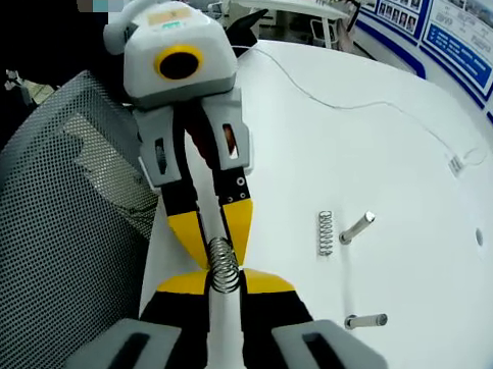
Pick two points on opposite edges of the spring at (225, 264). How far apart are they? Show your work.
True span ≈ 1.7 cm
Edge pixels: (210, 266), (237, 263)
Span in the image = sqrt((237 - 210)^2 + (266 - 263)^2) = 27 px
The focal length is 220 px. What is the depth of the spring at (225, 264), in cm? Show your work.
Depth = focal length * true span / span in the image = 220 * 1.7 / 27 = 13.9 cm
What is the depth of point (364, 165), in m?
0.28
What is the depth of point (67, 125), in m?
0.17
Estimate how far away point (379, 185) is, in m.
0.26
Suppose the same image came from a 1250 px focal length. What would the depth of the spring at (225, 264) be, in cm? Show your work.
Depth = focal length * true span / span in the image = 1250 * 1.7 / 27 = 78.7 cm
